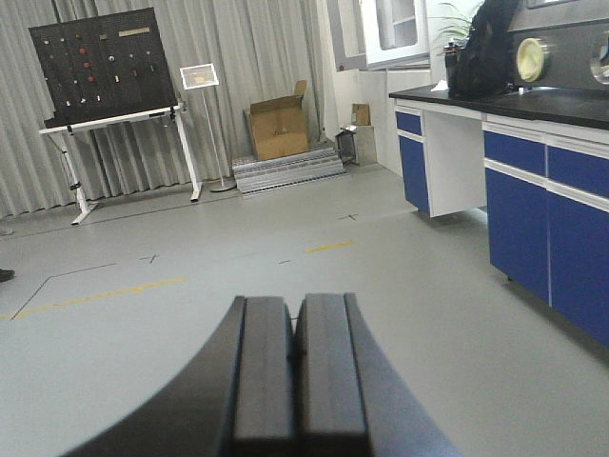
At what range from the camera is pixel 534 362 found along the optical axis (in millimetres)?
1500

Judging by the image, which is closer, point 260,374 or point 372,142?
point 260,374

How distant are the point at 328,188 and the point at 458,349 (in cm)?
234.9

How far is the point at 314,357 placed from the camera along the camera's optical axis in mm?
91

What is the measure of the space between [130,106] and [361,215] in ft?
7.131

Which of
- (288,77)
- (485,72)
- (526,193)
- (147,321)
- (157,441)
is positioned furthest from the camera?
(288,77)

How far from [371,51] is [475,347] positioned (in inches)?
70.11

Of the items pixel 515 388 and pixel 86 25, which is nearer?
pixel 515 388

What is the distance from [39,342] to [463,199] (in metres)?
2.228

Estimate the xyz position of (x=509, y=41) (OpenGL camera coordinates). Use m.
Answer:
(0.817, 0.630, -1.797)

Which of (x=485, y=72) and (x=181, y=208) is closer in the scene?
(x=485, y=72)

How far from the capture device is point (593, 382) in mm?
1378

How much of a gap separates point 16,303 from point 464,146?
2589mm

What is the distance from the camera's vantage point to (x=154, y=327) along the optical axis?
2110mm

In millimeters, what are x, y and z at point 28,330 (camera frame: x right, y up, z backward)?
(-1283, -596, -2287)

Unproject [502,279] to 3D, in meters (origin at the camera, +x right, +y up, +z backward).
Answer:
(0.889, -0.306, -2.015)

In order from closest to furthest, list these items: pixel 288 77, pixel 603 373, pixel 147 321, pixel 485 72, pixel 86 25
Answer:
1. pixel 603 373
2. pixel 485 72
3. pixel 147 321
4. pixel 86 25
5. pixel 288 77

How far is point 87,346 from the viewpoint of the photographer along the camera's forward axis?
204.6cm

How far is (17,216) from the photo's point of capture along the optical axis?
470.5 cm

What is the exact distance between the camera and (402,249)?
2.469 meters

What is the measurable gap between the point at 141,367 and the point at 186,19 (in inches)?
139.37

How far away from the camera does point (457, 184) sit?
2.549 metres

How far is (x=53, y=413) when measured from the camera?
1.638 metres
